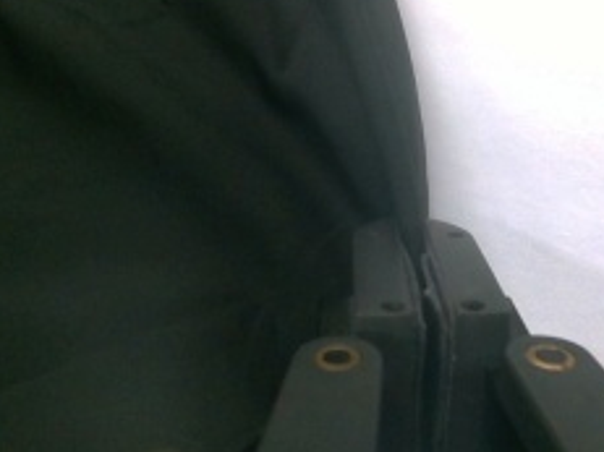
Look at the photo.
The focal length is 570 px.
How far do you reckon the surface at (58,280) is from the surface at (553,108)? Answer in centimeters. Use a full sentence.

The distance of the surface at (58,280) from the surface at (553,108) is about 13.1 cm.

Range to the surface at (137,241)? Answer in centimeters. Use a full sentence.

The surface at (137,241) lies at roughly 15.1 cm from the camera.

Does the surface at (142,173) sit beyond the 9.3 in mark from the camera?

nope

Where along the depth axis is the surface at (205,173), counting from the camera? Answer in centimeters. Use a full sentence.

In camera coordinates, the surface at (205,173) has a depth of 15.1 cm.

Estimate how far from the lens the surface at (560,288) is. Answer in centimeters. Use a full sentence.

The distance from the camera to the surface at (560,288) is 11.7 cm.

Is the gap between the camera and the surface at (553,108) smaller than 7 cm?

nope

